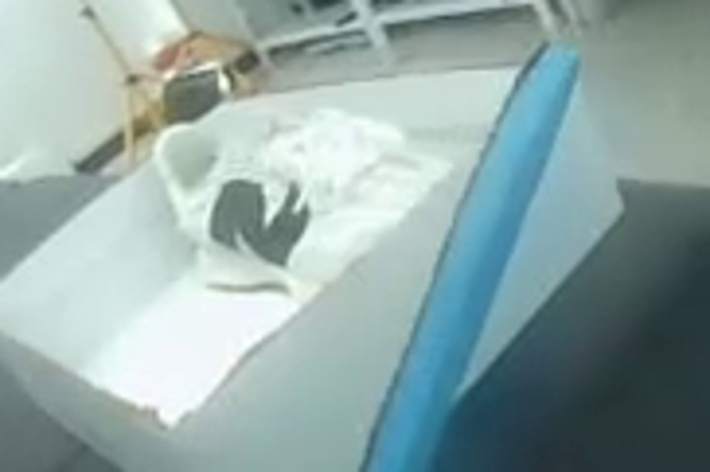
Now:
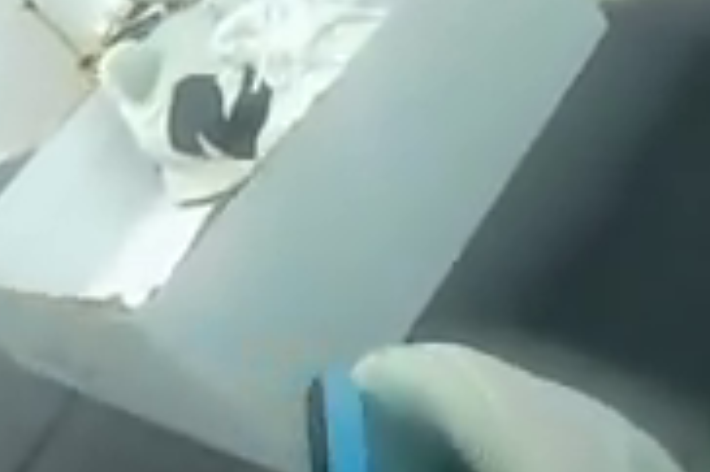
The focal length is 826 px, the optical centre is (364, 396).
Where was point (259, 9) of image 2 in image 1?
[312, 135]
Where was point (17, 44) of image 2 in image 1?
[69, 49]
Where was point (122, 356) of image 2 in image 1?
[145, 451]
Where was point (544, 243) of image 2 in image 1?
[524, 415]
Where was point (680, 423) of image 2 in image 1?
out of view
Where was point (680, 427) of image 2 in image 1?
out of view
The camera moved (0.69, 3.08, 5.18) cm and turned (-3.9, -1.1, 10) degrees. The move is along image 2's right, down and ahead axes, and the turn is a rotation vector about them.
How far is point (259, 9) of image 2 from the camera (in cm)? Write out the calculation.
Same point in image 1: (312, 135)
Lens distortion: too large to triangulate
Estimated depth: about 42.8 cm
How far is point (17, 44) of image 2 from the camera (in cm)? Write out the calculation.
Same point in image 1: (69, 49)
Lens distortion: too large to triangulate
Estimated depth: about 415.1 cm
